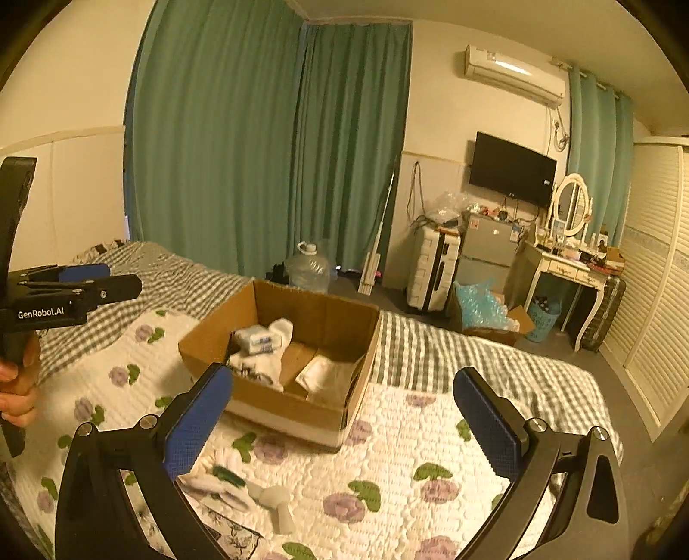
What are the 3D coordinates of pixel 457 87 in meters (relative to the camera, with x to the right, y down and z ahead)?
(0.907, -1.595, 1.501)

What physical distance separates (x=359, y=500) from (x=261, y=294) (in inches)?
13.34

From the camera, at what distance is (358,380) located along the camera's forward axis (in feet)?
0.901

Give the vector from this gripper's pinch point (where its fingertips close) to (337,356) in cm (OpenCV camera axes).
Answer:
(-1.0, 7.5, 30.1)

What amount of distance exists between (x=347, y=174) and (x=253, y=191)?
2.656 feet

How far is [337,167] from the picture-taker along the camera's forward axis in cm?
205.8

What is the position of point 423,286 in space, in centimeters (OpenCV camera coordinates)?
(55.7, -1.8, 179.8)

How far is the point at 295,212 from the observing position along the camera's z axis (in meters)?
2.253

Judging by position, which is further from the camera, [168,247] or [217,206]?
[217,206]

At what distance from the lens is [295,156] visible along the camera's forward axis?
2038mm

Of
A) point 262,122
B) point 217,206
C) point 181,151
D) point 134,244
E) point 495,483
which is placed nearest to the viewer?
point 495,483

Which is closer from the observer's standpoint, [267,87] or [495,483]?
[495,483]

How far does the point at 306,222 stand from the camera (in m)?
2.317

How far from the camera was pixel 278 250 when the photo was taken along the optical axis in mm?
2252

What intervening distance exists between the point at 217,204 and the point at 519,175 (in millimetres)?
2136

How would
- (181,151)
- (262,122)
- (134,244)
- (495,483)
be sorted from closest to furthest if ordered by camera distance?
(495,483)
(134,244)
(181,151)
(262,122)

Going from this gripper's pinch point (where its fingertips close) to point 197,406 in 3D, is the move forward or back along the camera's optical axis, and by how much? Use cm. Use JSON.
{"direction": "back", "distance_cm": 5.6}

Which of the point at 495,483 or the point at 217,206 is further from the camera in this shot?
the point at 217,206

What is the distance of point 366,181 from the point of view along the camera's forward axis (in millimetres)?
2092

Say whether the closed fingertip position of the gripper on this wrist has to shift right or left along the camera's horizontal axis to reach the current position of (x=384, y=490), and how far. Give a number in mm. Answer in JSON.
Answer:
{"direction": "right", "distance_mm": 47}

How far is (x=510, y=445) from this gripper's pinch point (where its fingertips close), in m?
0.087

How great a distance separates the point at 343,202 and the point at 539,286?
1.812 meters

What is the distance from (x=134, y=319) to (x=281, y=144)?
1862 millimetres

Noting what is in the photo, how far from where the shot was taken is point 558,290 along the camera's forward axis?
68.26 inches

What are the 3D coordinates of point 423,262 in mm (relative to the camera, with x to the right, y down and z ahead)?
(537, -176, 1730)

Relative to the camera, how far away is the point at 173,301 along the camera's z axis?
51.9 centimetres

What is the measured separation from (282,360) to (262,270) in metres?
1.769
